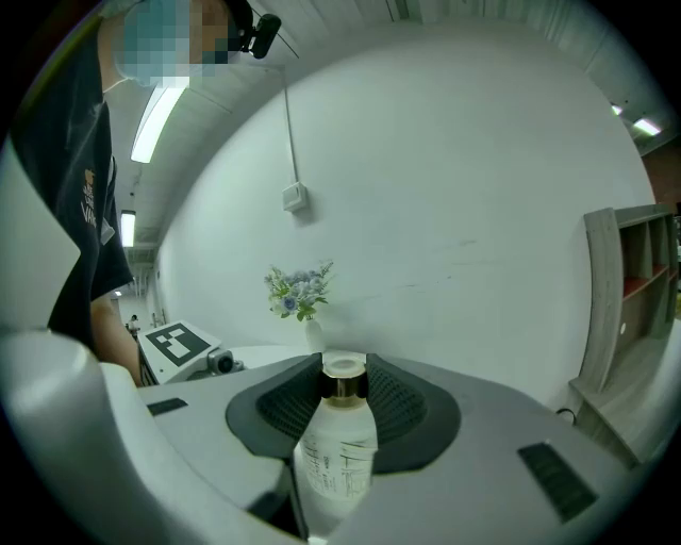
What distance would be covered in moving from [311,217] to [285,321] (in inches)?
18.67

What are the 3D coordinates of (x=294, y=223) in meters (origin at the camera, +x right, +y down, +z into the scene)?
(-0.203, -0.210, 0.641)

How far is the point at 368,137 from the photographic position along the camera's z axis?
488 millimetres

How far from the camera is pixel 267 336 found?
0.771m

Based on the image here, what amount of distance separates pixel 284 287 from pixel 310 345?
24.1 centimetres

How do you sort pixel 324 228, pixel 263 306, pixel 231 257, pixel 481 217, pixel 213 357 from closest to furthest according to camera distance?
pixel 213 357 → pixel 481 217 → pixel 324 228 → pixel 263 306 → pixel 231 257

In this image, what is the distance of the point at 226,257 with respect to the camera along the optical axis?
2.931 feet

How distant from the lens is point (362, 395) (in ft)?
0.311

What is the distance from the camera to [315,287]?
48.6 cm

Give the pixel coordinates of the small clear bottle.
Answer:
(334,457)

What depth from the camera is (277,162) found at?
671 mm

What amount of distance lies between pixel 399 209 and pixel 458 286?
0.298 m

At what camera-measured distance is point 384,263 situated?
50.4 centimetres

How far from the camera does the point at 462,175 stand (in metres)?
0.384

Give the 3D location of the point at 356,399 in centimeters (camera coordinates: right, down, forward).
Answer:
(1.0, 8.7, 9.4)

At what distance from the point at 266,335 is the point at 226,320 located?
0.448 m

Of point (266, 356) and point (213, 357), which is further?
point (266, 356)

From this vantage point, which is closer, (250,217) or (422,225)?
(422,225)
